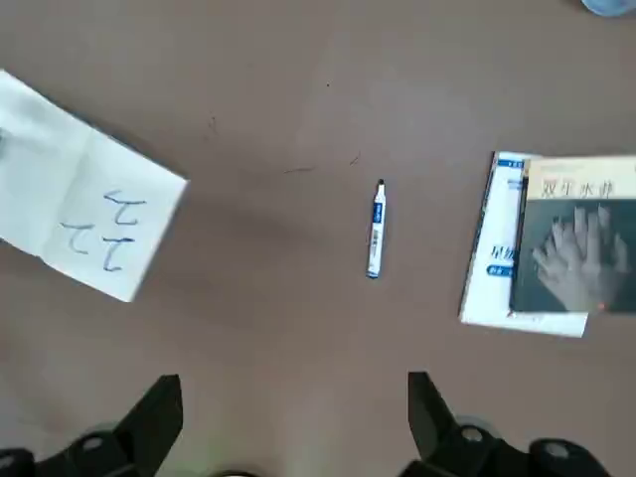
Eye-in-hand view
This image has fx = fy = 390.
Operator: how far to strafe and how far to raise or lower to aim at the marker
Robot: Roughly 8.4 centimeters right and 1.0 centimeters up.
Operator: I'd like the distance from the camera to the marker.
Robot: Roughly 52.3 centimeters.
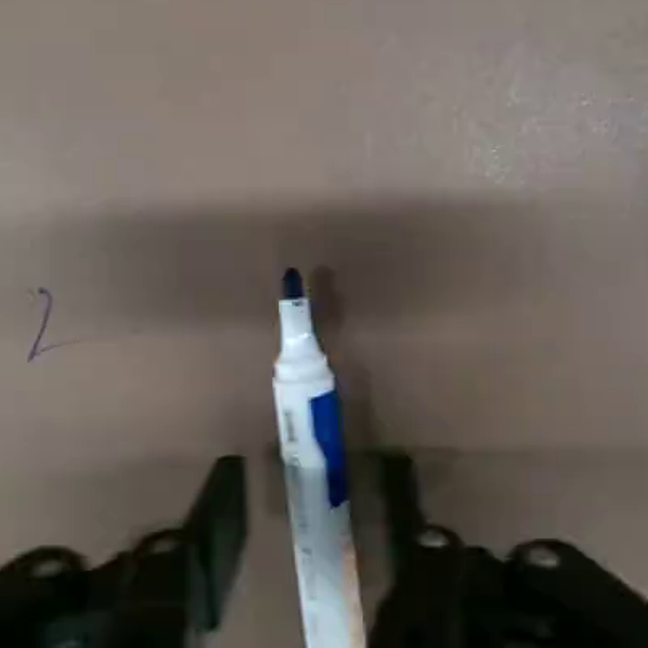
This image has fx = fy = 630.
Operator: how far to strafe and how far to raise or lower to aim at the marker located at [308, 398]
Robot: Roughly 0.1 centimeters left and 2.6 centimeters up.
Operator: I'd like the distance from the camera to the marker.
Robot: Roughly 14.1 centimeters.
